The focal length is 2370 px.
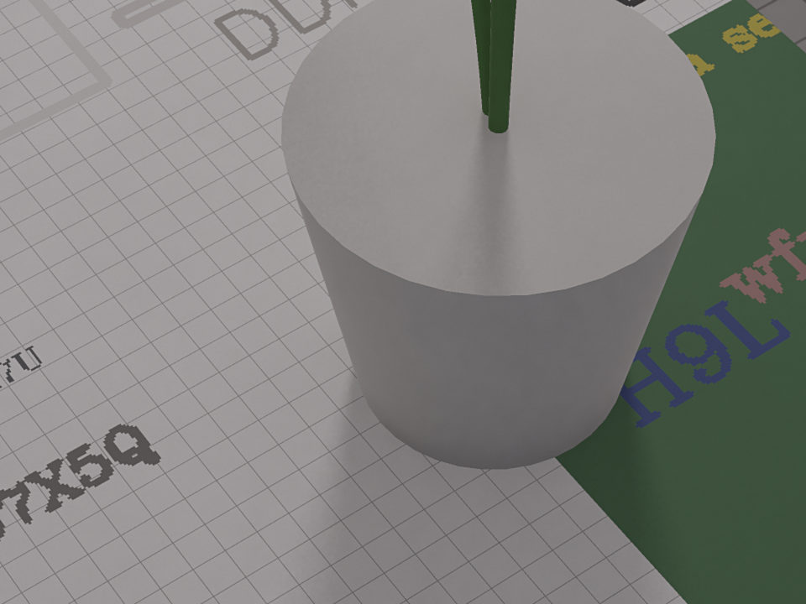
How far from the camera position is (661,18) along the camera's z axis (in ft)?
2.004

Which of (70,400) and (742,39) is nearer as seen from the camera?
(70,400)

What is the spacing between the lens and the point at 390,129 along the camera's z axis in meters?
0.481

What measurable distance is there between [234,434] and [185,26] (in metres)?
0.129

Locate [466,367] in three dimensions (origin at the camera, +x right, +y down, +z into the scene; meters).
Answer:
(0.013, 0.013, 0.483)

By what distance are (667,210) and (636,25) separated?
0.167 feet

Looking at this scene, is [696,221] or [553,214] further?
[696,221]

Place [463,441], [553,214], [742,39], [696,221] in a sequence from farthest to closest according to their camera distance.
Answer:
[742,39], [696,221], [463,441], [553,214]

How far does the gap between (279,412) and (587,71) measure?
0.108 metres

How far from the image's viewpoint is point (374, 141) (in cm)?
48.0

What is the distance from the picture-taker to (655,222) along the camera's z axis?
18.34 inches

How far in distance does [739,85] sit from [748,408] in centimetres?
9.9

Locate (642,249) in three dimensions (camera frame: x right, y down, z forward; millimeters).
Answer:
(47, -10, 462)

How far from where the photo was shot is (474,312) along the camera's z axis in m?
0.462

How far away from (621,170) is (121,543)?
137 millimetres

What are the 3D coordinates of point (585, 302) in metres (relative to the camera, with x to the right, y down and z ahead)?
(0.036, 0.000, 0.464)

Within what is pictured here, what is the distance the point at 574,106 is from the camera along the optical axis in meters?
0.485

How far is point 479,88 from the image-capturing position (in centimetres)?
48.8

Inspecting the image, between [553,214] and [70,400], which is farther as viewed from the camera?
[70,400]

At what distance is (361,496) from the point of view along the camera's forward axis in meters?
0.522

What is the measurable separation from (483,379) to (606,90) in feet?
0.212

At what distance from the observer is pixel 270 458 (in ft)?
1.732

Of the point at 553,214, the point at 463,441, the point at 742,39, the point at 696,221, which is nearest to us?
the point at 553,214
